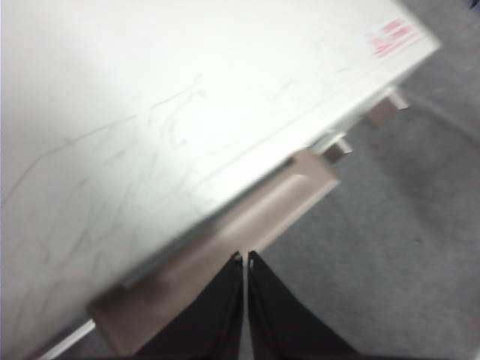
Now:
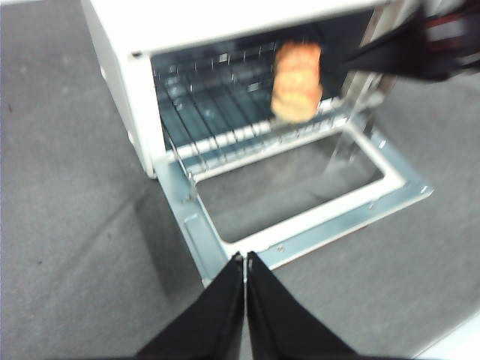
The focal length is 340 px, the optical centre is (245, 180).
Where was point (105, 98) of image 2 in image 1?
out of view
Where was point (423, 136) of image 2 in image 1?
[363, 189]
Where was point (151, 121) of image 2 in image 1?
out of view
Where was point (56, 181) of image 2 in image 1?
out of view
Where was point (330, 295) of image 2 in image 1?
out of view
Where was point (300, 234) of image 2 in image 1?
out of view
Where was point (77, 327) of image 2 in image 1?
out of view
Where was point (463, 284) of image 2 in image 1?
out of view
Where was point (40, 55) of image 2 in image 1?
out of view
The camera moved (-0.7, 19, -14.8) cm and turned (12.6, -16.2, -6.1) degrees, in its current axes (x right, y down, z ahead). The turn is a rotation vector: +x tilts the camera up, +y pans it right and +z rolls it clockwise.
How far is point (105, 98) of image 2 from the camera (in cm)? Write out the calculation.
Same point in image 1: out of view, so can't triangulate
Estimated depth ≈ 49.9 cm
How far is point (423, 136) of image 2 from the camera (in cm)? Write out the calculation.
Same point in image 1: (363, 189)
Lens distortion: small
With the camera's turn undone = (363, 189) rotated by (-12.6, 16.2, 6.1) degrees = (487, 295)
Disparity in y = 295 − 136 = 159 px
Pixels from centre = 295 − 180 = 115 px
Depth = (focal length × move down − pixels from centre × move ahead) ÷ disparity = (340 × 19 − 115 × (-14.8)) ÷ 159 = (6460 − (-1702)) ÷ 159 = 8162 ÷ 159 = 51.3 cm
